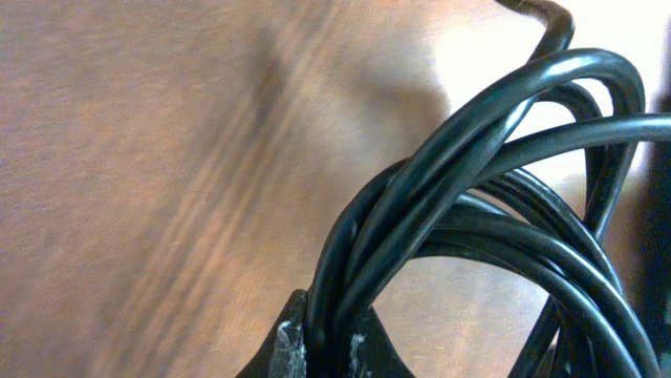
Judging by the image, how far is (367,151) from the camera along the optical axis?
23.9 centimetres

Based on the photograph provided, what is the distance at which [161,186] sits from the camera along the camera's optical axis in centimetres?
20.2

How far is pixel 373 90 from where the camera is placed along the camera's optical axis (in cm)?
24.8

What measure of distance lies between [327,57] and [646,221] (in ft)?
1.010

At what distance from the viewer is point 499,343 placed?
9.48 inches

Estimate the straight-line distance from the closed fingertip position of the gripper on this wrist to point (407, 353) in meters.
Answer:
0.156

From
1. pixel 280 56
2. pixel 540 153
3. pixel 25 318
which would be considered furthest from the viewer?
pixel 280 56

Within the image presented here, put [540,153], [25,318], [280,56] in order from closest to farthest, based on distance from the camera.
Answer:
[540,153], [25,318], [280,56]

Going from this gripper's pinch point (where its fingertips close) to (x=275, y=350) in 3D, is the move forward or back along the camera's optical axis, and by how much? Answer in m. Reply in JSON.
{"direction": "back", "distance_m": 0.032}

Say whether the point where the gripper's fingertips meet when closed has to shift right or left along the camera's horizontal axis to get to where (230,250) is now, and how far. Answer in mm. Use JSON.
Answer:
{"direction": "left", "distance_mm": 63}

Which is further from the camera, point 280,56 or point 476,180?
point 280,56

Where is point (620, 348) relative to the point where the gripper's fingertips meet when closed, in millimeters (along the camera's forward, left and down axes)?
(0, -82, 11)

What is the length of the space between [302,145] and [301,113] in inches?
0.87

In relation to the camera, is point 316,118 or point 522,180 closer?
point 522,180

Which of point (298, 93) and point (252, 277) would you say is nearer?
point (252, 277)

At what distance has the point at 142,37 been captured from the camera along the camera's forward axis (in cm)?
21.2

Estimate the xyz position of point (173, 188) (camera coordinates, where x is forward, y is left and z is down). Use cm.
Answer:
(20.3, 9.7, -0.1)

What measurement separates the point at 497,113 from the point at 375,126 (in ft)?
0.564

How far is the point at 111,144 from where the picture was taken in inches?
7.81

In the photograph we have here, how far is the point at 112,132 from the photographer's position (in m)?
0.200

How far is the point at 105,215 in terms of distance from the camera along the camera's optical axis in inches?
7.55

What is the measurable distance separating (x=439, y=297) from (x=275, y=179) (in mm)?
139

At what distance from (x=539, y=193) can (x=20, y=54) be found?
0.271 metres

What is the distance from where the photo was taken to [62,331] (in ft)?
0.584

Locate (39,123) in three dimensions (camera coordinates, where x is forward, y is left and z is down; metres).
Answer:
(0.191, 0.168, -0.038)

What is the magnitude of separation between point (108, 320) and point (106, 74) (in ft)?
0.471

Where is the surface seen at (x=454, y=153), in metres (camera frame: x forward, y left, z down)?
(0.077, -0.027, -0.008)
